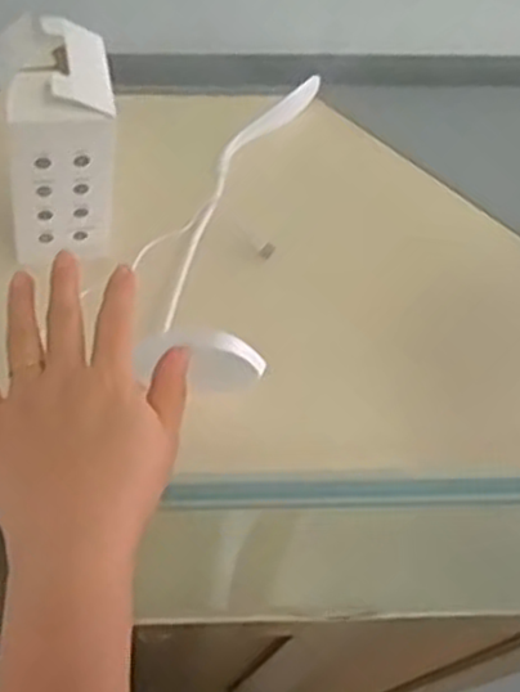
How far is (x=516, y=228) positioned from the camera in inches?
37.26

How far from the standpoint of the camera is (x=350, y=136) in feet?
3.168

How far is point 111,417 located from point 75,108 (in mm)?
325

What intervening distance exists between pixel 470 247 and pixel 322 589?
393 millimetres

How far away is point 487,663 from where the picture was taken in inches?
38.23

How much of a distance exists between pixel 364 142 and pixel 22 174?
0.384 m

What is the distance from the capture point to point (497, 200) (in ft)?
3.097

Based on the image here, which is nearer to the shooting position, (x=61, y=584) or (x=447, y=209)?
(x=61, y=584)

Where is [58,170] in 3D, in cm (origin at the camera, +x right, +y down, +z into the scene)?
(-16.2, -14.1, 72.4)

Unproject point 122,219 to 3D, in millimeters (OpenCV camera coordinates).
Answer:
(-162, -149, 1071)

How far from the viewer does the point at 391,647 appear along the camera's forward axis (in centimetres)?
103.6

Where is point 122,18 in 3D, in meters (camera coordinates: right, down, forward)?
(-0.172, -0.408, 1.141)

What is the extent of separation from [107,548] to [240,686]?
2.787 ft

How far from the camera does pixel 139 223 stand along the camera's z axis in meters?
1.081

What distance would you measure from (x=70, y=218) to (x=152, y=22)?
468 mm

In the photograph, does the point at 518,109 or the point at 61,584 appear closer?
the point at 61,584

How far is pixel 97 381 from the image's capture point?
1.439ft

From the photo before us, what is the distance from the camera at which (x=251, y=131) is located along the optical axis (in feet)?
3.006

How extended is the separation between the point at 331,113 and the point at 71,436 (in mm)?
632

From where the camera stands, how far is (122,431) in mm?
425
